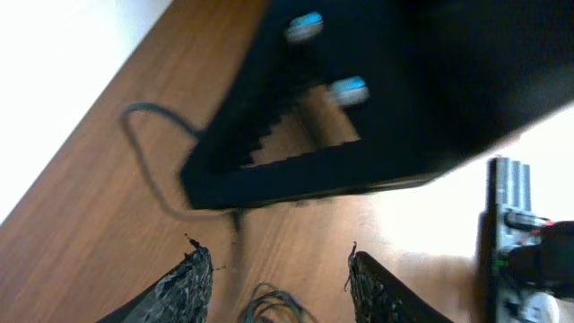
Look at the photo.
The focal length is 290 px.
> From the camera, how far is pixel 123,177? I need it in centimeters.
I'd say 48.5 centimeters.
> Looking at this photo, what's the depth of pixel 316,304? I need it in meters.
0.425 meters, roughly.
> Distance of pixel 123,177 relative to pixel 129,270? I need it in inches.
~6.0 inches
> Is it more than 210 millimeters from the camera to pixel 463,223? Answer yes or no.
Yes.
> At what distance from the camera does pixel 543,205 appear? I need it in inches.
That's 20.2 inches.
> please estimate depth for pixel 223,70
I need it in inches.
Looks like 23.3 inches.
